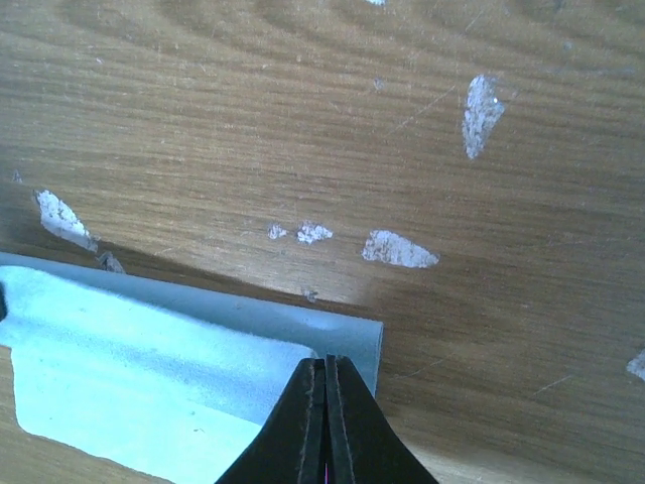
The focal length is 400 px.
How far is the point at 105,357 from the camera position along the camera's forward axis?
0.124m

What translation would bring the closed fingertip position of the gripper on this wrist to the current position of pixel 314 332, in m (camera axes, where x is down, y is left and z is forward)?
(-0.009, 0.003, 0.011)

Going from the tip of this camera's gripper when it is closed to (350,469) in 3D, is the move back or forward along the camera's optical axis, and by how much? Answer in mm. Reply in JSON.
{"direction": "back", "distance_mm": 43}

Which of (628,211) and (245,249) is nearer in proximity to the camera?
(628,211)

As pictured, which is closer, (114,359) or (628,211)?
(628,211)

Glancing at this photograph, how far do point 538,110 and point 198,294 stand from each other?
0.331 feet

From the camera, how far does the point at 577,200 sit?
86mm

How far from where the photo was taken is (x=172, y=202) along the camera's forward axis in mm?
117

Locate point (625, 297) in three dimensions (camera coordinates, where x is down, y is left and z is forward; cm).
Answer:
(1.2, -6.6, 8.6)

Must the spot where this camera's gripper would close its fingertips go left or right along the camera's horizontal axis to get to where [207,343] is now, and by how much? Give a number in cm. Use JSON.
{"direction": "left", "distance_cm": 3.4}

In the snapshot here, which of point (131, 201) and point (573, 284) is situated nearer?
point (573, 284)

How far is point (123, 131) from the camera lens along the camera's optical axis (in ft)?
0.391

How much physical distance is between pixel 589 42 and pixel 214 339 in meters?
0.116

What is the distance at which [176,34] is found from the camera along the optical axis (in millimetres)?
109

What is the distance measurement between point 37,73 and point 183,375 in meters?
0.107

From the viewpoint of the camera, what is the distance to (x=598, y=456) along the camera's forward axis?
0.301 feet

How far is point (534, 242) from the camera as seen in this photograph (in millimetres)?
90

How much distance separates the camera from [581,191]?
8.6cm

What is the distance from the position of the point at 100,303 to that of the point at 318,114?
0.088 metres

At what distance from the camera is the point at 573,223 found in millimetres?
87

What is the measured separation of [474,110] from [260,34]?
2.27 inches

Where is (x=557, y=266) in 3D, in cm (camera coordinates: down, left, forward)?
(0.5, -5.3, 8.9)

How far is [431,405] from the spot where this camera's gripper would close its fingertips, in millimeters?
30

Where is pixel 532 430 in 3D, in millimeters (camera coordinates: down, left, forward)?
(46, -51, 95)

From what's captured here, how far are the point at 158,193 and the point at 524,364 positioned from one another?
0.110 meters
